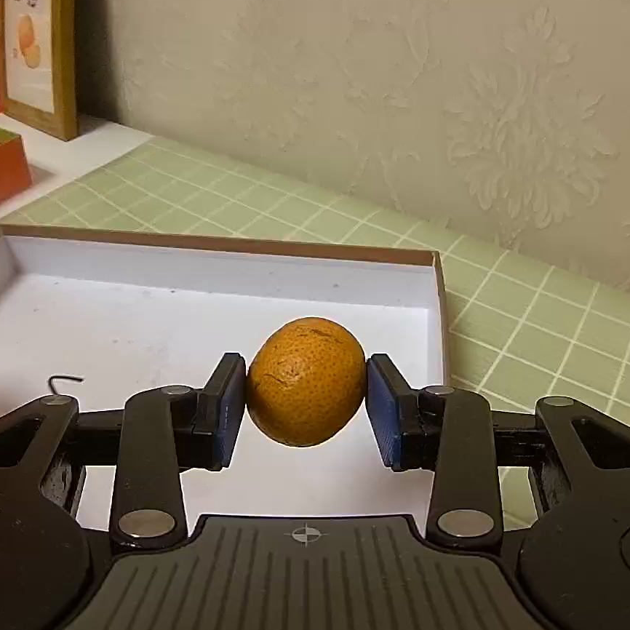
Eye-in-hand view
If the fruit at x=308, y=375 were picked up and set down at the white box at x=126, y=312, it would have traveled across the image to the left.
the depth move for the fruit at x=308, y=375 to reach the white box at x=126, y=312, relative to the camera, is farther
